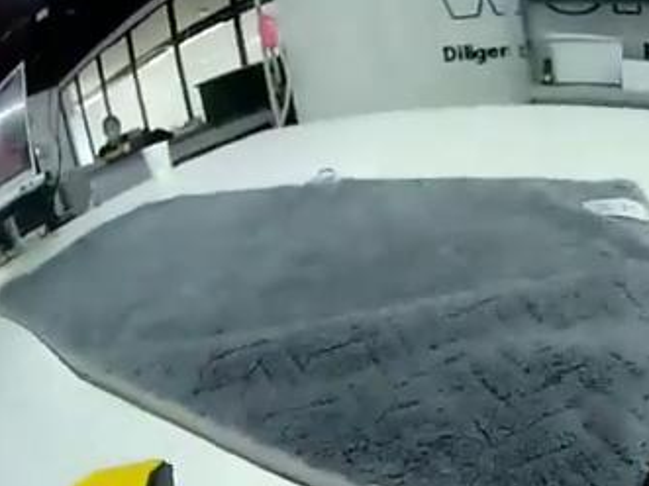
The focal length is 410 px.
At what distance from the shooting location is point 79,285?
39.3cm

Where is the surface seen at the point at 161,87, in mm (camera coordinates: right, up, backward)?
(-2167, 2037, -4869)

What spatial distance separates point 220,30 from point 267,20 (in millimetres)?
1675

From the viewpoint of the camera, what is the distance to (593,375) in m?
0.130

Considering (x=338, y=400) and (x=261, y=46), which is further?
(x=261, y=46)

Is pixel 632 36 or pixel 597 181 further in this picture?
pixel 632 36

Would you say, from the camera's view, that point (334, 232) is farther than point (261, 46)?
No

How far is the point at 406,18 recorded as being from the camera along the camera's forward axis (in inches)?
98.49

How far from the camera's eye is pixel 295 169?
65.1cm

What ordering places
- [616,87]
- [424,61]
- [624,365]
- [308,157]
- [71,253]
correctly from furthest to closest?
[424,61]
[616,87]
[308,157]
[71,253]
[624,365]

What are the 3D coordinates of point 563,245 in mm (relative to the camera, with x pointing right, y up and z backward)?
(146, 1, -226)

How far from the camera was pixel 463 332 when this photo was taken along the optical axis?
17.6cm

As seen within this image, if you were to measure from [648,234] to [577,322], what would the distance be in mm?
121

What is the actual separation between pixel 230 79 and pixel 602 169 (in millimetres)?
4314

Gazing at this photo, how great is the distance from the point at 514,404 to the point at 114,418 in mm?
198

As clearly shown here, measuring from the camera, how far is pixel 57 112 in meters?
6.001

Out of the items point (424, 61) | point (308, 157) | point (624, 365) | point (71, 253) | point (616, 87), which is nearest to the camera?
point (624, 365)

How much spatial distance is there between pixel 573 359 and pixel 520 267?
83 millimetres

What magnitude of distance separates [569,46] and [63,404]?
234.3 centimetres

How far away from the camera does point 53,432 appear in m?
0.188

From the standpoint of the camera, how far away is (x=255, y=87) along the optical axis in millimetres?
3979

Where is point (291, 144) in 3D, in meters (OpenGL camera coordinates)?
(-0.082, 0.232, -0.957)

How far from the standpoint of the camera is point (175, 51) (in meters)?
4.502
